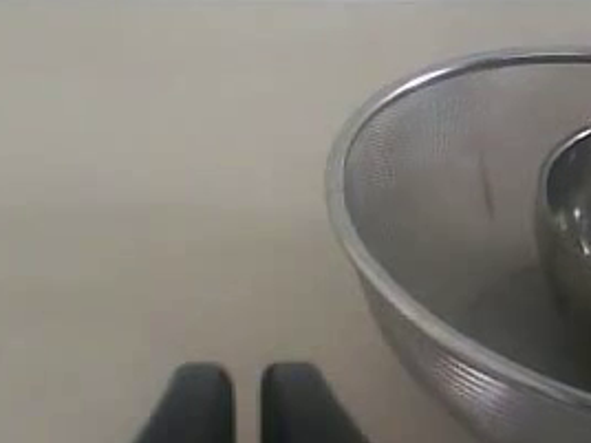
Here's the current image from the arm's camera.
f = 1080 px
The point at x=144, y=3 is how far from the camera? 0.603 metres
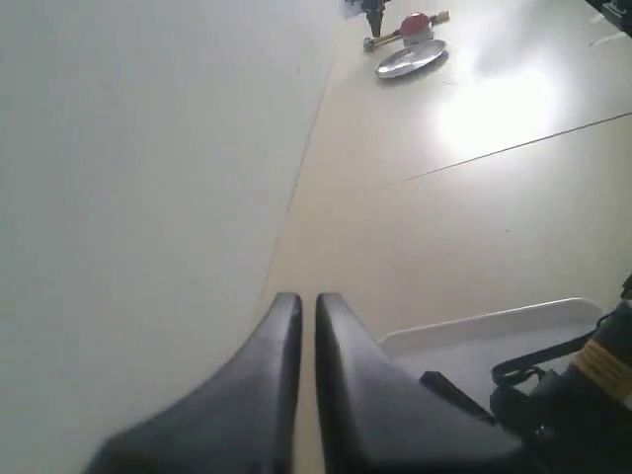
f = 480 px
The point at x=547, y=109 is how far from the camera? 0.761 metres
